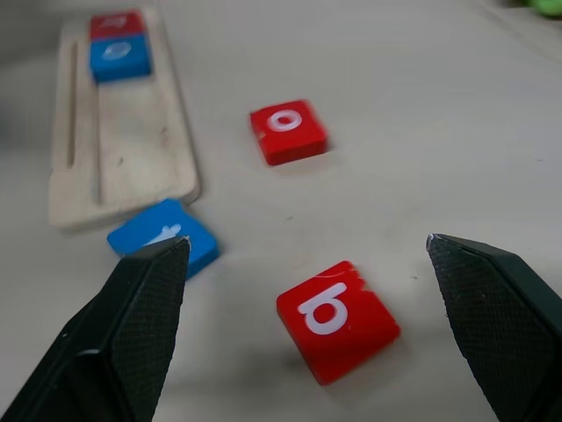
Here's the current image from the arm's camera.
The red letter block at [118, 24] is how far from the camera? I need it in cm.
21.0
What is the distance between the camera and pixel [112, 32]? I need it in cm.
20.5
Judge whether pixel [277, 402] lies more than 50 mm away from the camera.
Yes.
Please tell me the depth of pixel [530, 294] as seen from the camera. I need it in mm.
64
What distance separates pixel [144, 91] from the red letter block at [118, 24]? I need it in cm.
6.0
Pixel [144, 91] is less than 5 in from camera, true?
No.
